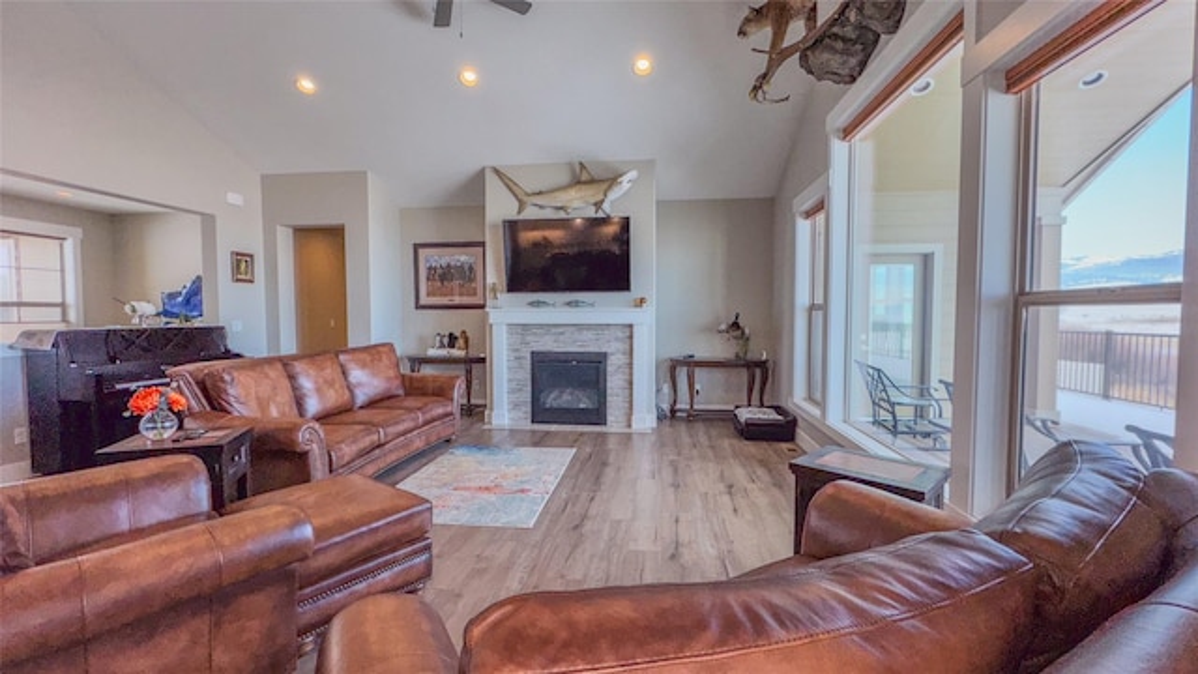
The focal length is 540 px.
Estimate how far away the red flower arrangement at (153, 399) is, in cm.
241.4
